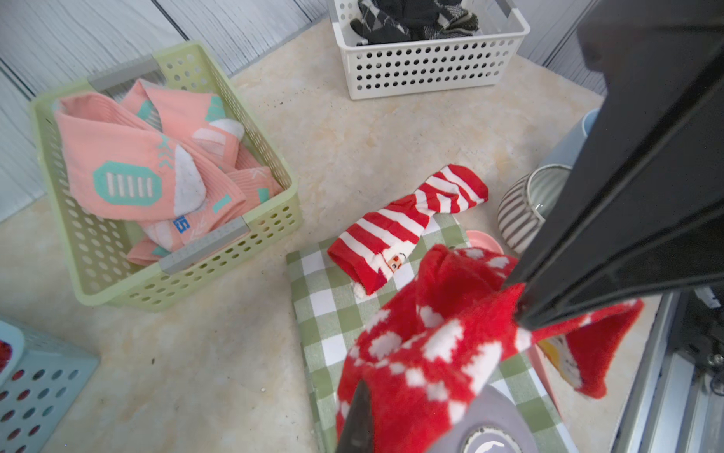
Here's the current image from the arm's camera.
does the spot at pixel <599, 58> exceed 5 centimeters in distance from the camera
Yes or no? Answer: Yes
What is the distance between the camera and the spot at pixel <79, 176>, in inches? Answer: 9.7 inches
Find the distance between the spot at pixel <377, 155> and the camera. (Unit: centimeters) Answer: 39.6 centimeters
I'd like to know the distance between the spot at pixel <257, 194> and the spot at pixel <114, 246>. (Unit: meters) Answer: 0.160 meters
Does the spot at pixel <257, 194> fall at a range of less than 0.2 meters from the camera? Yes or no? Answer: No
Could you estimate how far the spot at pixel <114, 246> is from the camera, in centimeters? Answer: 29.3 centimeters
